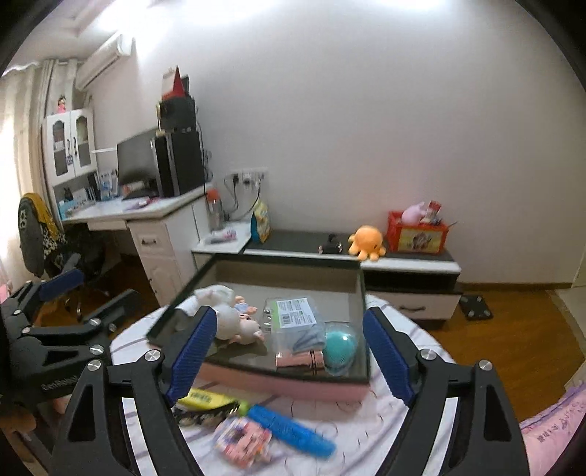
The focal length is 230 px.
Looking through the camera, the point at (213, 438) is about 17.0cm away.
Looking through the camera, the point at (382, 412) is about 19.1cm away.
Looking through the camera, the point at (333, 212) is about 131.9cm away.
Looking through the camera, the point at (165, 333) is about 26.7cm away.
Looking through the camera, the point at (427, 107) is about 89.7cm away.
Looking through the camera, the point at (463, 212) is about 110.9cm away.
